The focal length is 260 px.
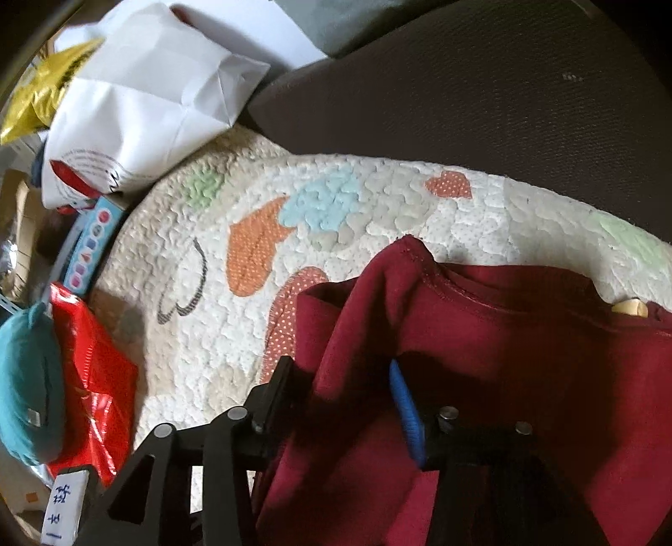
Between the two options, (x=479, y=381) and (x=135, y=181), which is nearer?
(x=479, y=381)

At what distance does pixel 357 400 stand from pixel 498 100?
23.2 cm

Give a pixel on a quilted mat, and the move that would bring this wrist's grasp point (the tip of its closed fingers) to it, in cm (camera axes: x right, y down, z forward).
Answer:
[378,202], offset (3.2, -11.2, 6.8)

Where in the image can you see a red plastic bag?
(97, 378)

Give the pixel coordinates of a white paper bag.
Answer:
(139, 109)

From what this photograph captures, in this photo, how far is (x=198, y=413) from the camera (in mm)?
185

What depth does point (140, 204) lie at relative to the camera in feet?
1.10

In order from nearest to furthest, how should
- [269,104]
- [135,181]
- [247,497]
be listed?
[247,497], [269,104], [135,181]

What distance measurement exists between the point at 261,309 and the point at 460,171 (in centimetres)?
20.3

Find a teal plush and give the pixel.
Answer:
(25,382)

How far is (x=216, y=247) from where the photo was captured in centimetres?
26.4

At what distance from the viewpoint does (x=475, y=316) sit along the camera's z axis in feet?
0.40

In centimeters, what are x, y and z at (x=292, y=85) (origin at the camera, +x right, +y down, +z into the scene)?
(-5.5, -25.7, 23.5)

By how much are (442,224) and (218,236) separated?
0.776 ft

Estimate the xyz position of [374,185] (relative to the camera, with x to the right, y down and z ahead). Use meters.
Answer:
(0.032, -0.097, 0.210)

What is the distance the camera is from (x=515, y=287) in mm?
123

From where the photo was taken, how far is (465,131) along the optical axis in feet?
0.56

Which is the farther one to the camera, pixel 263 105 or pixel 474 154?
pixel 263 105

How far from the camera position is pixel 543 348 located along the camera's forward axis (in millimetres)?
104

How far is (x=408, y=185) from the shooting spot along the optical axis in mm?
195

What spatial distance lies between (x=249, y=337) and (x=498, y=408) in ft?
0.58
